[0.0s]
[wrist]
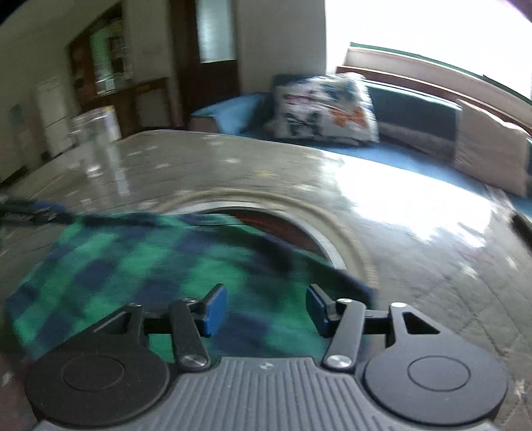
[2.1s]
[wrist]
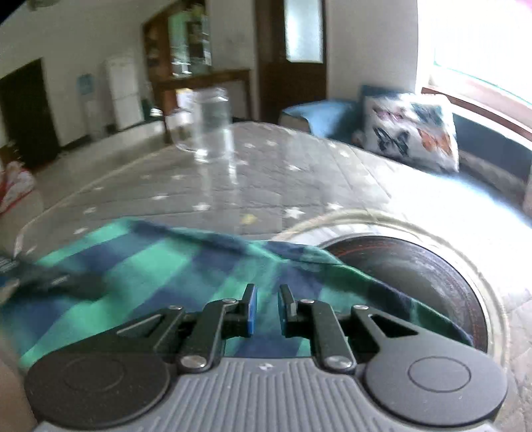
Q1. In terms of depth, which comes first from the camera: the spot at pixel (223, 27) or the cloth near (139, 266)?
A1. the cloth near (139, 266)

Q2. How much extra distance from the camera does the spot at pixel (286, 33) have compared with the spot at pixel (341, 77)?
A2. about 31.3 cm

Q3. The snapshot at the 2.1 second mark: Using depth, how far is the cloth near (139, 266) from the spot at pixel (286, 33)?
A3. about 284.2 cm

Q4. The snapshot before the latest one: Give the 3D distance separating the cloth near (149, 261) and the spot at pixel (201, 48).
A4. about 285.1 cm

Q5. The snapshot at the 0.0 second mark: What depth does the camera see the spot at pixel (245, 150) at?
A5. about 48.1 cm

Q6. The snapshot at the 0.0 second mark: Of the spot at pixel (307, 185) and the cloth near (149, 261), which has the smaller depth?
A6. the cloth near (149, 261)

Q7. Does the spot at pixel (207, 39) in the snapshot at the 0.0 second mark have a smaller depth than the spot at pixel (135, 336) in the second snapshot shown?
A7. no

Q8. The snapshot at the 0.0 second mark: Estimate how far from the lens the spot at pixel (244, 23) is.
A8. about 153.2 cm

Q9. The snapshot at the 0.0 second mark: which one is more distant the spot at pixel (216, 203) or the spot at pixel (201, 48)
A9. the spot at pixel (201, 48)

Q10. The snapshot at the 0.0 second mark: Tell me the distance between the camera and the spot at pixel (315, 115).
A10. about 133.9 cm

